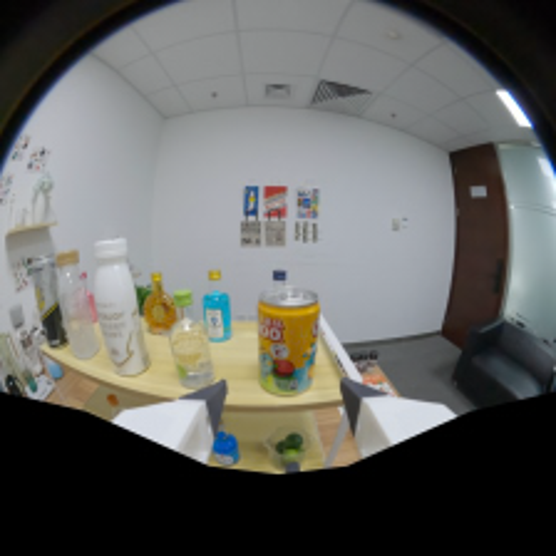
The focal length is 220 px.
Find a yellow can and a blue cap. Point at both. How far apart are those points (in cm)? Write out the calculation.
Yellow can: pixel (289, 341), depth ≈ 16.9 cm
Blue cap: pixel (224, 448), depth ≈ 21.4 cm
Gap across the image ≈ 19.0 cm
Depth gap = 21.4 − 16.9 = 4.5 cm
Total distance = √(gap across the image² + depth gap²) = √(19.0² + 4.5²) = 19.5 cm
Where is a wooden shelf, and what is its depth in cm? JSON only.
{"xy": [242, 390], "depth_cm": 19.1}
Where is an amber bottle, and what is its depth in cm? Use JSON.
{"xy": [157, 306], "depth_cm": 28.5}
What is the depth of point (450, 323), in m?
2.135
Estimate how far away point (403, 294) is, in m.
2.150
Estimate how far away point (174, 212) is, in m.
1.833
